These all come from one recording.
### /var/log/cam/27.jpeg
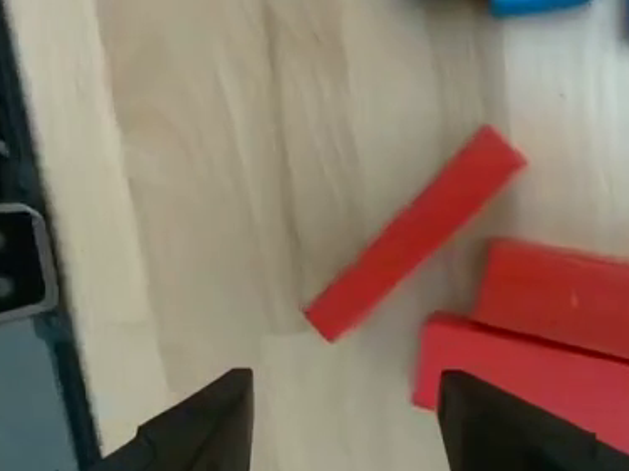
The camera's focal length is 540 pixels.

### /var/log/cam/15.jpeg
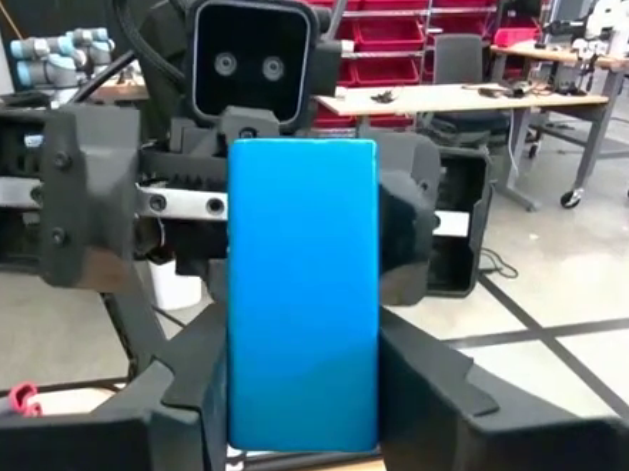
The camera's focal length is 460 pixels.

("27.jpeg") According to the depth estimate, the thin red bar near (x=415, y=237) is 152 mm from the camera.
